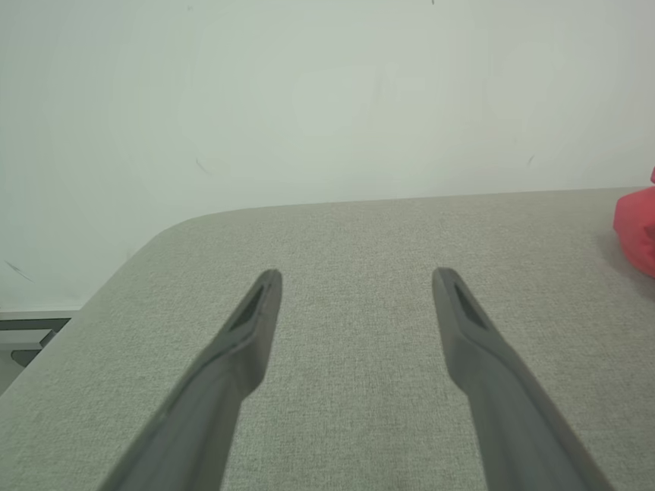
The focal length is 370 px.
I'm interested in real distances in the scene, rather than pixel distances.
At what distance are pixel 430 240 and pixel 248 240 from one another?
0.21 m

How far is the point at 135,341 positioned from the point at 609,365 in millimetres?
357

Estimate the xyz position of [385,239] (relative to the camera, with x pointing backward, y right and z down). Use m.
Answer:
(-0.390, 0.061, -0.006)

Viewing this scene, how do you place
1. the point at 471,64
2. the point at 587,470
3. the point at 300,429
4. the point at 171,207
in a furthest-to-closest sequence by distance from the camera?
the point at 171,207
the point at 471,64
the point at 300,429
the point at 587,470

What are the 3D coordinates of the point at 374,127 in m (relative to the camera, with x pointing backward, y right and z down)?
(-0.640, 0.081, -0.200)

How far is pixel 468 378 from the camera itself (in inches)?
3.14

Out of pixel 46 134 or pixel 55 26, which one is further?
pixel 46 134

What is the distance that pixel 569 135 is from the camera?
0.62 meters

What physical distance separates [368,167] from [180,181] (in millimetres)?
345

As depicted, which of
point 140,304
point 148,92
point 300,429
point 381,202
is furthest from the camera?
point 148,92

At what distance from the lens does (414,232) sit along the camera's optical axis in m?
0.40

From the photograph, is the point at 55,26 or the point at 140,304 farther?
the point at 55,26

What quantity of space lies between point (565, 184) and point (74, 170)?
2.953 ft

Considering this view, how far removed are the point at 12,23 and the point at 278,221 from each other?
556 mm

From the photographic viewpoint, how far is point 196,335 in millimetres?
305

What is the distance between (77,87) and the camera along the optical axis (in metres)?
0.65

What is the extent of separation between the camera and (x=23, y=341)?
772 millimetres

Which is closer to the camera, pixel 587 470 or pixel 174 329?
pixel 587 470

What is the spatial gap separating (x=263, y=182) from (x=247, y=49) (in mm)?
212

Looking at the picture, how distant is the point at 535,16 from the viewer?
553 mm

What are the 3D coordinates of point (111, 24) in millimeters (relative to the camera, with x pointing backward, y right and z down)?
(-602, -334, -342)

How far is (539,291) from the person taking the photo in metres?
0.29

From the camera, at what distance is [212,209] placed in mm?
724
